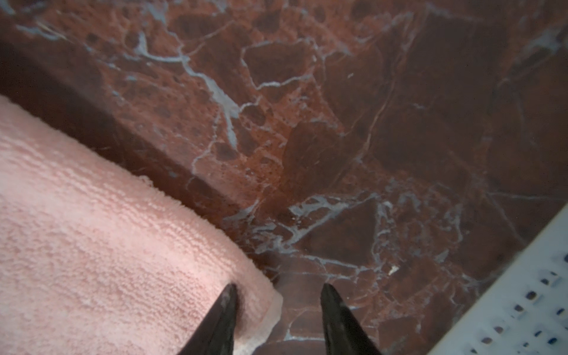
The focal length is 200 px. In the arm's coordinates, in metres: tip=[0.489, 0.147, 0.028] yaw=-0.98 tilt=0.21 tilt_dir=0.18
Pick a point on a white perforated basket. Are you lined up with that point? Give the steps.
White perforated basket: at (511, 306)
Where the gripper would land: (273, 280)
Gap right in the picture ≈ 0.124 m
Gap up in the picture ≈ -0.014 m
Picture right, in the arm's axes = (cos(yaw), sin(yaw)) = (cos(-0.98), sin(-0.98)) = (0.557, -0.830)
Picture up, in the arm's axes = (-sin(yaw), cos(yaw)) = (0.830, 0.557)
Move = gap right × picture right + gap up × picture up = 0.124 × (0.557, -0.830) + (-0.014) × (0.830, 0.557) = (0.057, -0.111) m
Target = tip + move = (0.489, 0.147) + (0.057, -0.111) = (0.546, 0.036) m
Distance to move = √(0.057² + (-0.111)²) = 0.125 m
Lined up (within 0.02 m)? 0.125 ≥ 0.02, so no
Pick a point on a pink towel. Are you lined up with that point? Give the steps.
Pink towel: at (117, 269)
Where the gripper would land: (273, 280)
Gap right in the picture ≈ -0.075 m
Gap up in the picture ≈ 0.009 m
Picture right, in the arm's axes = (cos(yaw), sin(yaw)) = (cos(-0.98), sin(-0.98)) = (0.557, -0.830)
Picture up, in the arm's axes = (-sin(yaw), cos(yaw)) = (0.830, 0.557)
Move = gap right × picture right + gap up × picture up = -0.075 × (0.557, -0.830) + 0.009 × (0.830, 0.557) = (-0.034, 0.067) m
Target = tip + move = (0.489, 0.147) + (-0.034, 0.067) = (0.455, 0.214) m
Distance to move = √((-0.034)² + 0.067²) = 0.075 m
Lined up (within 0.02 m)? 0.075 ≥ 0.02, so no
